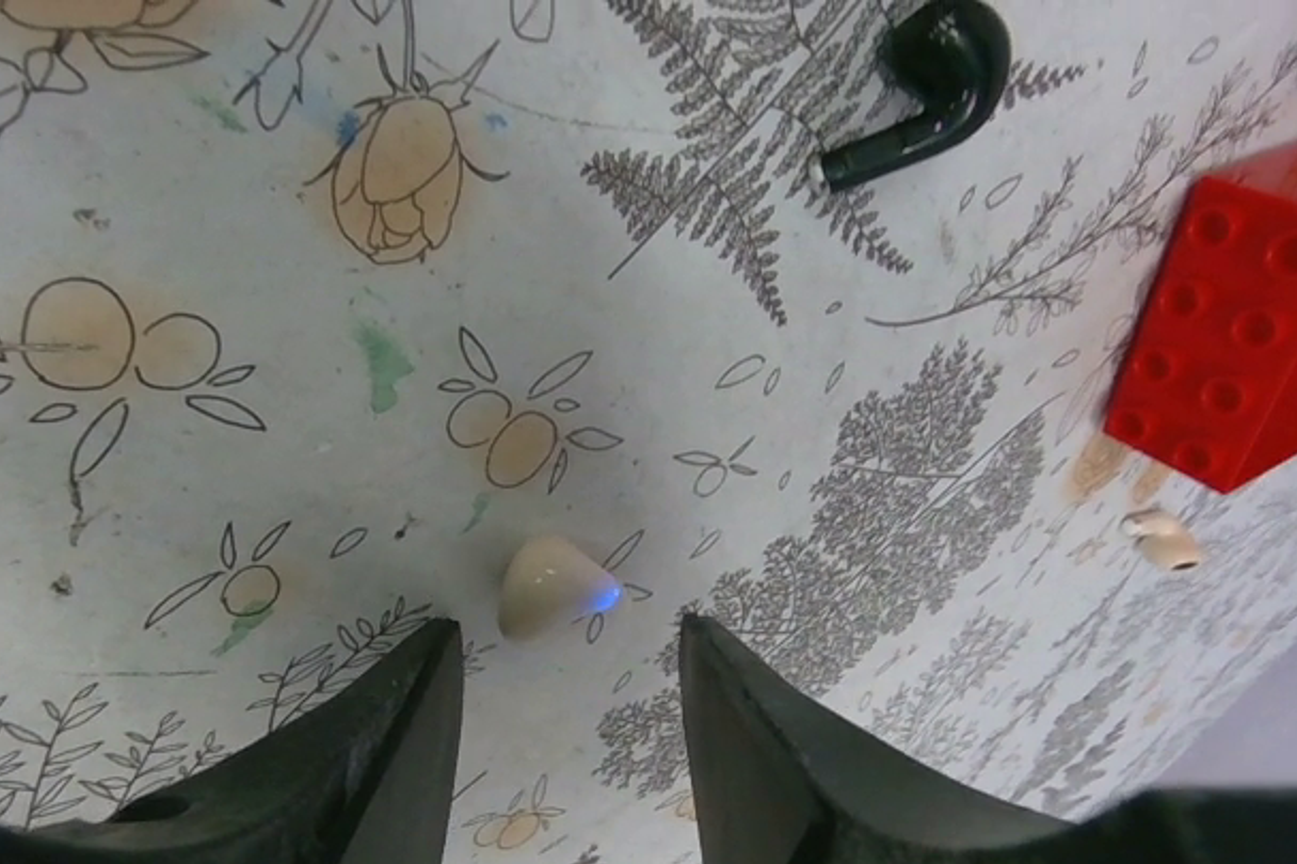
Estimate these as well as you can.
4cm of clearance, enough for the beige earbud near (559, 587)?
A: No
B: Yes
B

